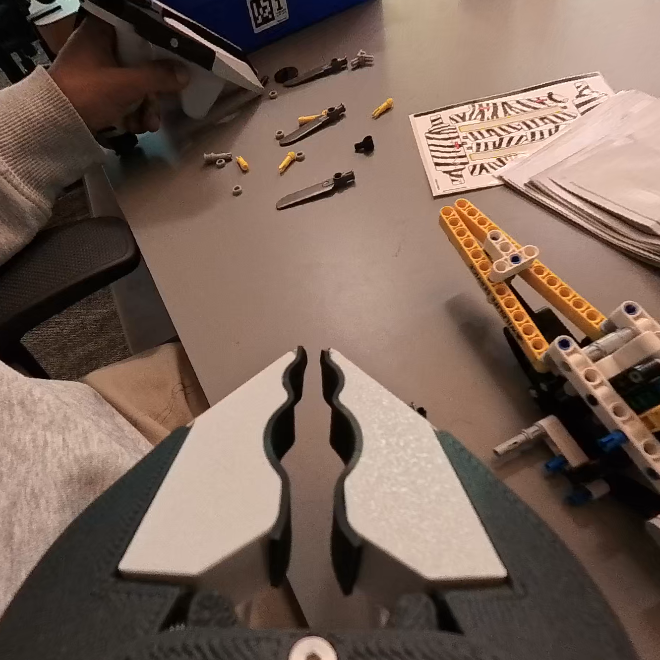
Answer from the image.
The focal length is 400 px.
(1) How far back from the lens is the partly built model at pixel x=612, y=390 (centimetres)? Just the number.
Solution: 15.6
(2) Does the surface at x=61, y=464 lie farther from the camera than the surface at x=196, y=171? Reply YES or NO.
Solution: NO
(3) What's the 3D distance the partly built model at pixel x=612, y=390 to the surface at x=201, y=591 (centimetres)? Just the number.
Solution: 16.3
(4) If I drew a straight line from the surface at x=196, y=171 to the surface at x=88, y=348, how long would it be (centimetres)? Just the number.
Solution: 109.5
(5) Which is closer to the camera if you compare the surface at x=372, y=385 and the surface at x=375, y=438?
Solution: surface at x=375, y=438
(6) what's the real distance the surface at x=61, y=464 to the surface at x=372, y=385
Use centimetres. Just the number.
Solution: 15.1
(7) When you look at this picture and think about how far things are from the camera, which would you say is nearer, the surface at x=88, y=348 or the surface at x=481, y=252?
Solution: surface at x=481, y=252
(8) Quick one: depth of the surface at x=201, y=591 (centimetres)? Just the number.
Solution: 5.6
